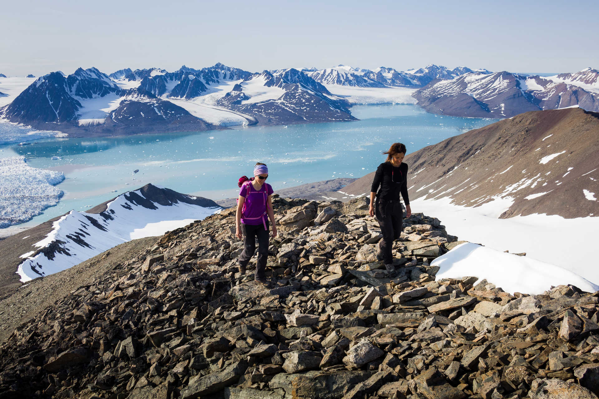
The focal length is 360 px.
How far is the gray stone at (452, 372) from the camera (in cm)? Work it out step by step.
Edges: (459, 362), (447, 378)
True span ≈ 22.3 cm
Span in the image = √((459 - 447)² + (378 - 362)²) = 20 px
Depth = focal length × true span / span in the image = 360 × 22.3 / 20 = 401.4 cm
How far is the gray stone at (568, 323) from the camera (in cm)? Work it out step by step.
Edges: (571, 310), (562, 339)
True span ≈ 35.5 cm
Span in the image = √((571 - 562)² + (339 - 310)²) = 30 px
Depth = focal length × true span / span in the image = 360 × 35.5 / 30 = 426.0 cm
